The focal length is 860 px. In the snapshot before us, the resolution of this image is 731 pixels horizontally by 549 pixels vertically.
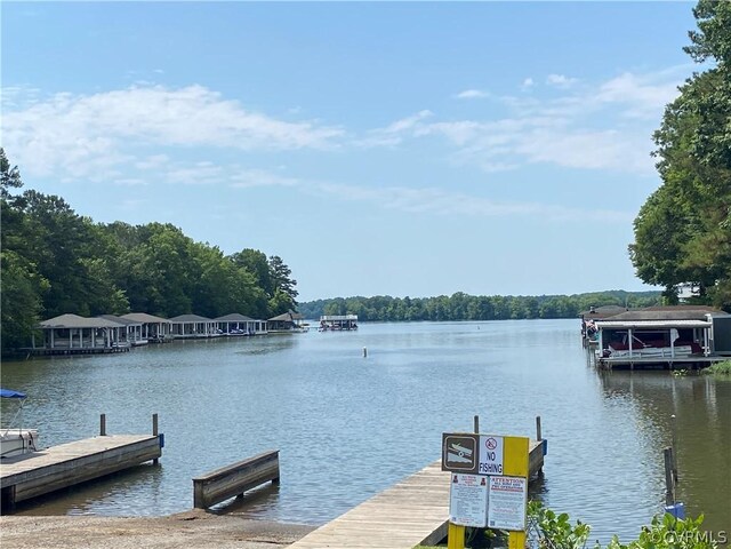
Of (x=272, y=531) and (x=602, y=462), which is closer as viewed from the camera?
(x=272, y=531)

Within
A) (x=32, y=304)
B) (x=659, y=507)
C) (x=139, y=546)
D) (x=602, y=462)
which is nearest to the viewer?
(x=139, y=546)

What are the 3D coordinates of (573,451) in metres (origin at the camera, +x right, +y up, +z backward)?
(6.63, -5.61, -27.47)

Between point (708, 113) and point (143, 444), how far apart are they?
89.3 feet

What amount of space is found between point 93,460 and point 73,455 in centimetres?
55

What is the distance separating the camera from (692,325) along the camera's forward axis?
175 feet

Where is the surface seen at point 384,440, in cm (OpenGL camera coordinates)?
(68, -595, -3094)

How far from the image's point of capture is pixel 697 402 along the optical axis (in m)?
38.2

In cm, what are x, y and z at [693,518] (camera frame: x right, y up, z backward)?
(699, -519, -1839)

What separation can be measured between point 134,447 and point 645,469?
14.5 m

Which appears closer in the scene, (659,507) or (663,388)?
(659,507)

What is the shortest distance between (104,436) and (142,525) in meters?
10.1

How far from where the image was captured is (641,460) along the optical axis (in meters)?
25.4

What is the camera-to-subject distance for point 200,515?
18.6 meters

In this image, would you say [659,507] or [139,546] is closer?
[139,546]

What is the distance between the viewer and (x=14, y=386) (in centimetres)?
5381

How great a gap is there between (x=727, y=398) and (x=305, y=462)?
21.8 meters

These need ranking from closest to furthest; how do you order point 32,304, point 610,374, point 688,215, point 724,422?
point 724,422 < point 610,374 < point 688,215 < point 32,304

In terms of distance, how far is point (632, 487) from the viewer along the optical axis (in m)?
21.6

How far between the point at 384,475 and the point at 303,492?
9.67 feet

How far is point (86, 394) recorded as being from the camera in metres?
49.2

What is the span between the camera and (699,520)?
895cm

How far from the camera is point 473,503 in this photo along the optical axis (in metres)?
9.74
